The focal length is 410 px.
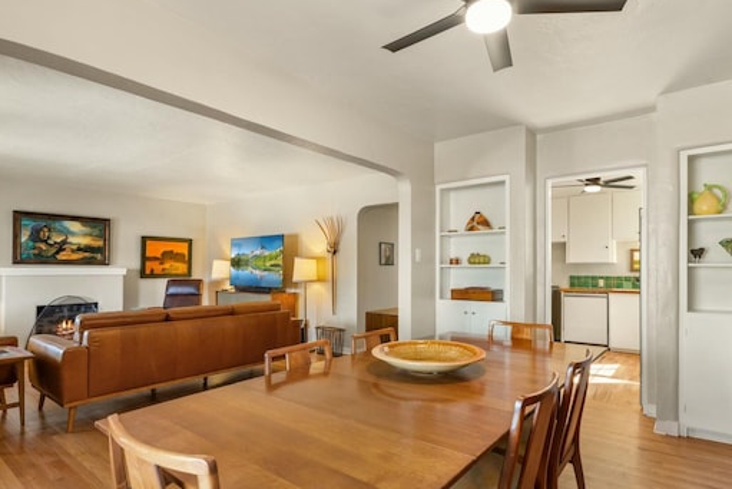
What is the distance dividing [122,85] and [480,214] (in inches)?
125

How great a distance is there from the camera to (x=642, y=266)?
3.40m

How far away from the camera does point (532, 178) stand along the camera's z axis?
12.8ft

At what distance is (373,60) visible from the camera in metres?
2.64

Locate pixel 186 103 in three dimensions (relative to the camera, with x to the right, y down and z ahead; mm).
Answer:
(-936, -733, 2285)

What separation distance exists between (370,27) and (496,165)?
81.3 inches

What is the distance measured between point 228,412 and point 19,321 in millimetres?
6396

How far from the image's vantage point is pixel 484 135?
13.1 ft

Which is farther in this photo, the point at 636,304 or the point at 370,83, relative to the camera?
the point at 636,304

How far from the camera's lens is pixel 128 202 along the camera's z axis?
7261mm

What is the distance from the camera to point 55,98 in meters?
3.36

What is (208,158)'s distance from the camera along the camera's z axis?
16.4 ft

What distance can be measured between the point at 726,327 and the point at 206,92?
11.9ft

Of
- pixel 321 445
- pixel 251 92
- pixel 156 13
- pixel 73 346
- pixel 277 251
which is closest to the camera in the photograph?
pixel 321 445

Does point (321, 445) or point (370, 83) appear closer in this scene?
point (321, 445)

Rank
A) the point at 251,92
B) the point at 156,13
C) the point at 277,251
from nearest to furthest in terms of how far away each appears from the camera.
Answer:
the point at 156,13 < the point at 251,92 < the point at 277,251

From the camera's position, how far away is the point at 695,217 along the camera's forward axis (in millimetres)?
2859

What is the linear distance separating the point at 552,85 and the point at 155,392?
4313mm

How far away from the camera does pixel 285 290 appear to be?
6686 millimetres

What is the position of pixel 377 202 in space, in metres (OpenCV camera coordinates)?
(0.17, -0.56, 5.78)

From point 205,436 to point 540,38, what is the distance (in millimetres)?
2511

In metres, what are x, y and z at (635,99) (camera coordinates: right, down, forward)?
(2.06, -1.10, 3.12)

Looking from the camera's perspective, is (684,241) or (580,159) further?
(580,159)
